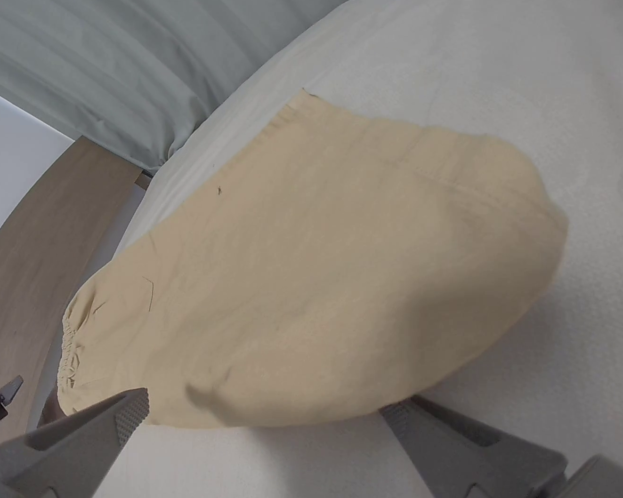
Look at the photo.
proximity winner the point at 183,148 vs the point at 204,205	the point at 204,205
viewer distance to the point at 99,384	6.3 in
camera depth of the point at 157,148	40.2 in
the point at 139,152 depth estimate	40.0 in
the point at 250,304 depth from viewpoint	4.7 in
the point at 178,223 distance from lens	10.2 in
